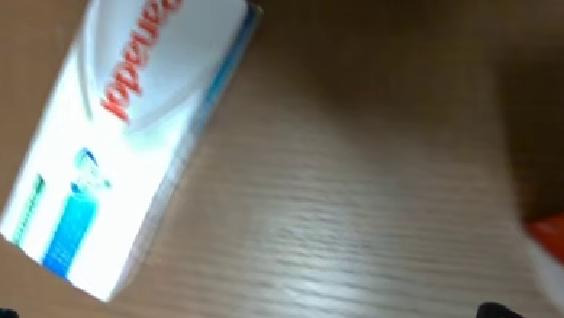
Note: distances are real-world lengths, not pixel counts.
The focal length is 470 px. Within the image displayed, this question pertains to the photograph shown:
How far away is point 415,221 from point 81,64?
0.133 m

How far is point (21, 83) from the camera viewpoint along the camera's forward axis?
0.615 feet

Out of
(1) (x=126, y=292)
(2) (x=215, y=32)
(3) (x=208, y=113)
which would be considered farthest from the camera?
(1) (x=126, y=292)

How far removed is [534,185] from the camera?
0.172 metres

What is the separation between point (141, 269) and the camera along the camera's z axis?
196 mm

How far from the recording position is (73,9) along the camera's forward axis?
17.9cm

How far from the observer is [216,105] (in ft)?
0.589

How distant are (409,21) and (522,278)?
10.1 cm

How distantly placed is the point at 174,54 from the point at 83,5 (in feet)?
0.184

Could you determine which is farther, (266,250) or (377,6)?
(266,250)

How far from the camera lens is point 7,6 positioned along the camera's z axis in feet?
0.597

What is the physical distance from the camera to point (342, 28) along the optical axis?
169 millimetres

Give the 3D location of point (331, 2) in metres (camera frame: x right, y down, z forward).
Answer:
(0.017, -0.055, 0.168)

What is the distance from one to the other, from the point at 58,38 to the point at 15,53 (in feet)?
0.070

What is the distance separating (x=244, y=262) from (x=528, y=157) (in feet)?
0.361

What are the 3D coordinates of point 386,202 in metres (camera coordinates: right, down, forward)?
(0.038, 0.016, 0.179)

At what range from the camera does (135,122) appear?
0.521 feet

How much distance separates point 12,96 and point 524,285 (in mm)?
214

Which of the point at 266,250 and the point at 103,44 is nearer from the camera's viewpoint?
the point at 103,44

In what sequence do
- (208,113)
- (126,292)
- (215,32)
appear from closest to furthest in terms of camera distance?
(215,32)
(208,113)
(126,292)

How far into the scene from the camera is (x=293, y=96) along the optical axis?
0.576ft

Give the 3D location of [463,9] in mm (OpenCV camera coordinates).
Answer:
(60, -50, 164)

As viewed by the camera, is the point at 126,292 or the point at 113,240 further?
the point at 126,292
